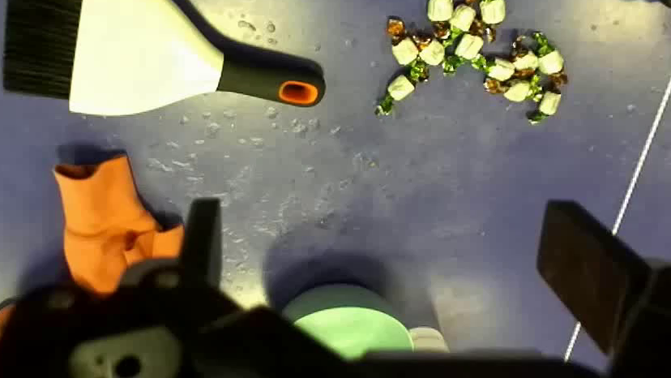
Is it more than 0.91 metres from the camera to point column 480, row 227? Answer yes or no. No.
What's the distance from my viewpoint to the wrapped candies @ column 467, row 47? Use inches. It's roughly 22.1 inches from the lens.
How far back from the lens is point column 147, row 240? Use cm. The camera is 62.0 centimetres from point column 147, row 240.
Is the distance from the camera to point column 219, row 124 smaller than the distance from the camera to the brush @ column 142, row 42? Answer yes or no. No.
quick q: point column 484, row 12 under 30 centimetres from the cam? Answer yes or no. No.
